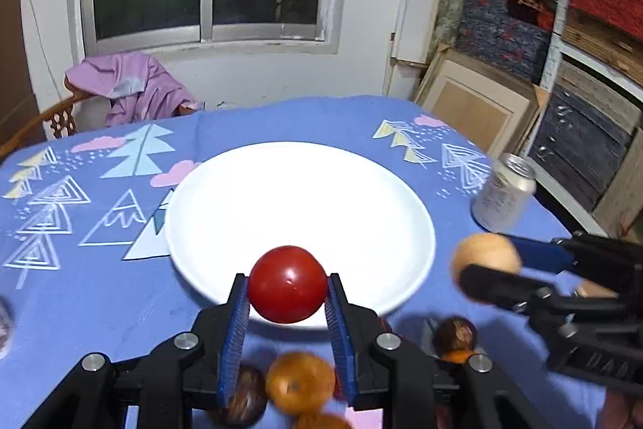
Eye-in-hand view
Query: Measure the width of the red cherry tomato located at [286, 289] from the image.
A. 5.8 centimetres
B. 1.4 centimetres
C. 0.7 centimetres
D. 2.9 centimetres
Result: D.
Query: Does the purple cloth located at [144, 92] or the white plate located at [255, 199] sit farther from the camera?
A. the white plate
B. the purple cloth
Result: B.
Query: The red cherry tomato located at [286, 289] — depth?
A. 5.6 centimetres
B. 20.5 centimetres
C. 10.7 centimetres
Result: C.
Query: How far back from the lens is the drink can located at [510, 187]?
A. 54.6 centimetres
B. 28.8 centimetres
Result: B.
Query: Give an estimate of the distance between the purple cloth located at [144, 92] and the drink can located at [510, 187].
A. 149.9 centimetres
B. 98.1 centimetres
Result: B.
